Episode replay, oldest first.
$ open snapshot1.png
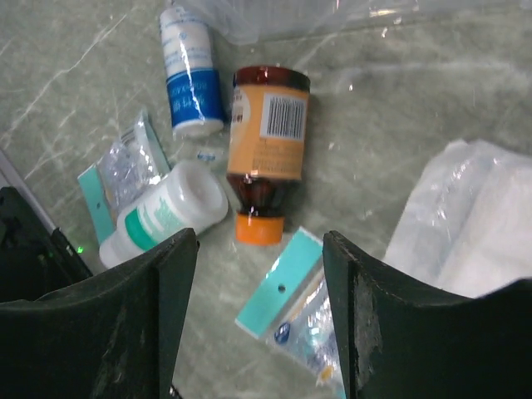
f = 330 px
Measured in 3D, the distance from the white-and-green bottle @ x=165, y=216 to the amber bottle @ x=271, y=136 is 84 mm.
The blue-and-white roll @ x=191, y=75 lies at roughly 208 mm from the camera.
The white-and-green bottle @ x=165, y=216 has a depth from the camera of 202 mm.
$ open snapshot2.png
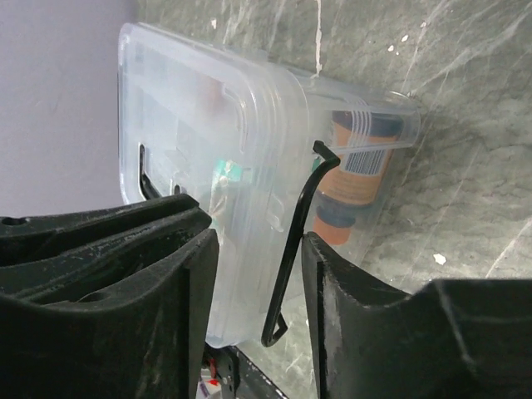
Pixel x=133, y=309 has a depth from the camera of 60 mm.
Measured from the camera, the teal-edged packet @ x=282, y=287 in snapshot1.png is 204 mm away.
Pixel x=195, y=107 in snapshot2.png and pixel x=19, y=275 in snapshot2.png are 112 mm apart.
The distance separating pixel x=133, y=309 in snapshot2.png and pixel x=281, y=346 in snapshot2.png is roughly 350 mm.
